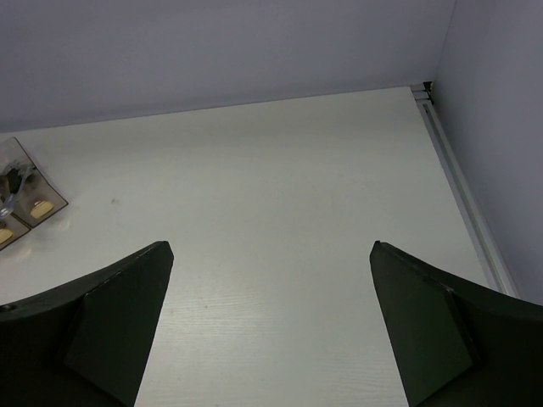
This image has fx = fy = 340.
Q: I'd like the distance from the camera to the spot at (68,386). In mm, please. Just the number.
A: 77
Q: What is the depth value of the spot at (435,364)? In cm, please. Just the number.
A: 9
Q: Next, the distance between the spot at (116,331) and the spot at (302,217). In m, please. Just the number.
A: 0.47
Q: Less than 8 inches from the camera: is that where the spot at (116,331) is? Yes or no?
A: Yes.
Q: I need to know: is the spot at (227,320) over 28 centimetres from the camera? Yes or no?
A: Yes.
